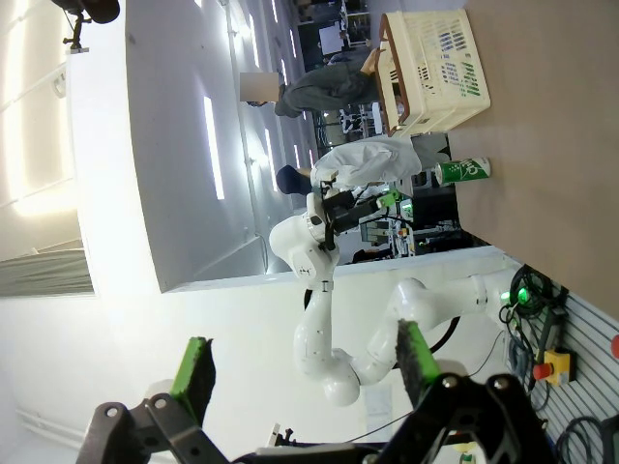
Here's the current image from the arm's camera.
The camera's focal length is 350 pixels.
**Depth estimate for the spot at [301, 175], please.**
207.9 centimeters

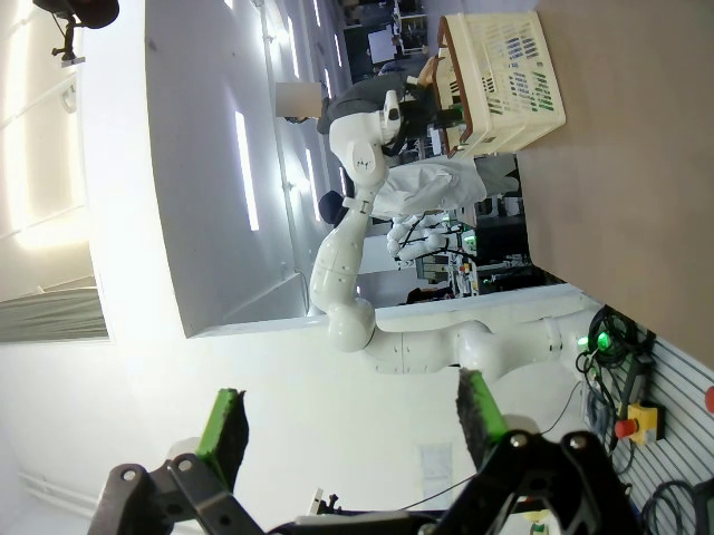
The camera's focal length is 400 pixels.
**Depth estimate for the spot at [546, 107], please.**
67.0 centimeters

